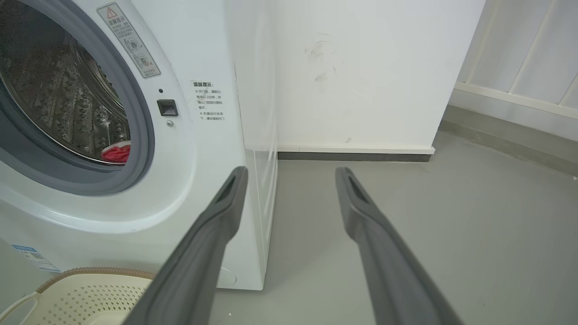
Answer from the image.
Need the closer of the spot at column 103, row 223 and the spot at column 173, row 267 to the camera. spot at column 173, row 267
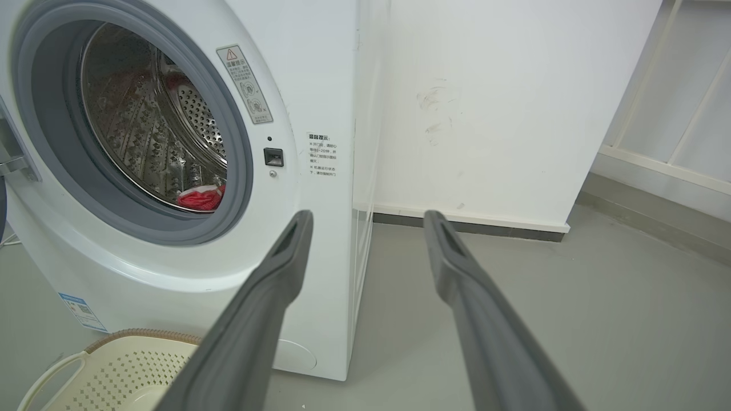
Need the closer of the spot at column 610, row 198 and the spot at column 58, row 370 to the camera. spot at column 58, row 370
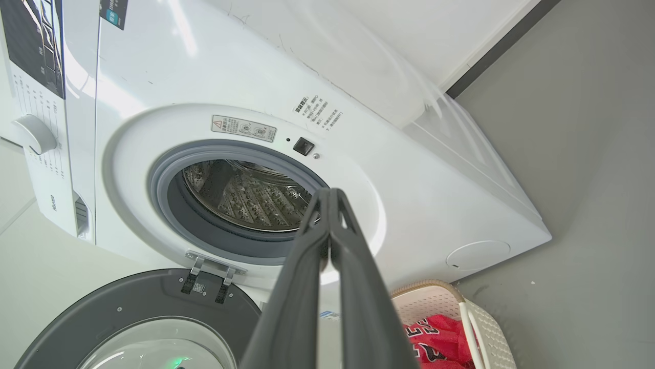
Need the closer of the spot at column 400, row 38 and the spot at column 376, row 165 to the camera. spot at column 376, row 165
